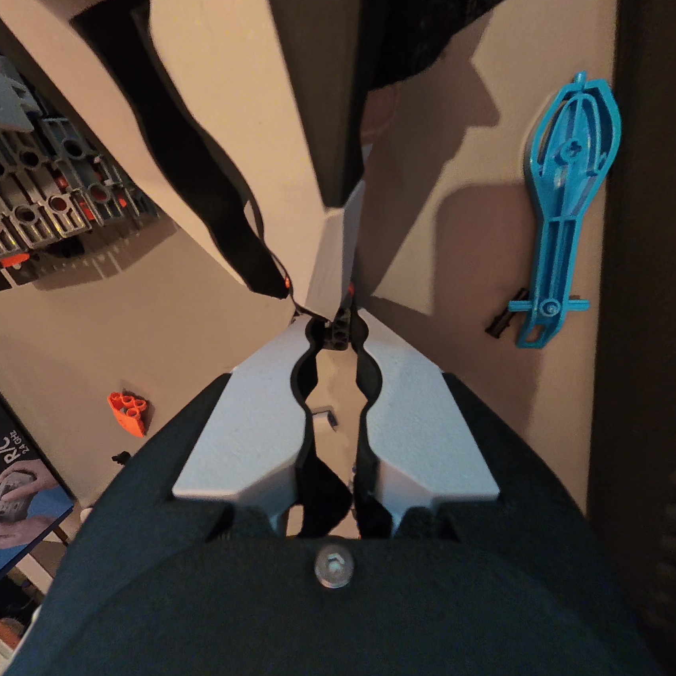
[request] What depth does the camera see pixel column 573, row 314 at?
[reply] 13.9 centimeters
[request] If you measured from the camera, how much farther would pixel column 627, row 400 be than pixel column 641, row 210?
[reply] 2.7 centimeters
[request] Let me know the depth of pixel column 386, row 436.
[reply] 7.5 centimeters
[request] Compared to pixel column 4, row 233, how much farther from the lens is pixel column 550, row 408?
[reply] 4.0 centimeters
